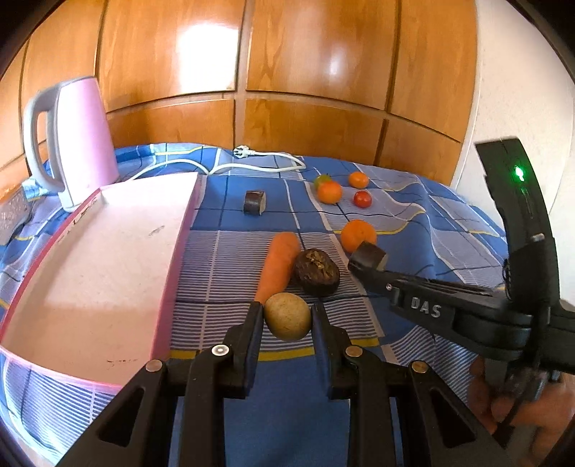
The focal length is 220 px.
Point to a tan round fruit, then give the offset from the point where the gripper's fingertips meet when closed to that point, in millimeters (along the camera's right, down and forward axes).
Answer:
(288,315), offset (1, -1, -21)

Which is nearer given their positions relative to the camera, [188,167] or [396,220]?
[396,220]

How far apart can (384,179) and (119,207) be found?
539 mm

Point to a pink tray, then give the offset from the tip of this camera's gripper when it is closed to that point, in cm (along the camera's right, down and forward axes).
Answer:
(97, 266), offset (-19.7, -1.8, 3.8)

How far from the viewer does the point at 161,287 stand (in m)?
0.162

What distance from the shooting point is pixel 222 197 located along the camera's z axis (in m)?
0.307

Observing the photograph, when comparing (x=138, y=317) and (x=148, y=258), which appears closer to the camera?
(x=138, y=317)

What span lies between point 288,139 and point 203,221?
0.350 metres

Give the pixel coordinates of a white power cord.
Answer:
[263, 169]

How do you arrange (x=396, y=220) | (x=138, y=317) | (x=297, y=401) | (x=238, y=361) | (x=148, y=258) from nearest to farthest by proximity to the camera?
(x=238, y=361), (x=297, y=401), (x=138, y=317), (x=148, y=258), (x=396, y=220)

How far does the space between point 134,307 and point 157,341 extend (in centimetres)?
6.6

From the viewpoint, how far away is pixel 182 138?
43.8 cm

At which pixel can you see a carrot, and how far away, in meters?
(277,264), 0.178 meters

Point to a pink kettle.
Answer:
[72,140]

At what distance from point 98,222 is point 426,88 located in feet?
2.733

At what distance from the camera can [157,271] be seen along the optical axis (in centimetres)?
17.6

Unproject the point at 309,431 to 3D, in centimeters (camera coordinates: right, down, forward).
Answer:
(1.3, 10.3, 9.3)

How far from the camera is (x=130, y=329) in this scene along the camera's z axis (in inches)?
4.96

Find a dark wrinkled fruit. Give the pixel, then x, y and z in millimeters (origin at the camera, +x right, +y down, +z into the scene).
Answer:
(316, 272), at (24, 17, 172)

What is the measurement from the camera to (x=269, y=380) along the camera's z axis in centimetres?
11.9

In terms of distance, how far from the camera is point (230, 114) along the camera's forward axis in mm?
428

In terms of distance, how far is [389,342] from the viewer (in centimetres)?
14.6

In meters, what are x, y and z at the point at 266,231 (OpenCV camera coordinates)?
(-0.022, -0.021, 0.254)
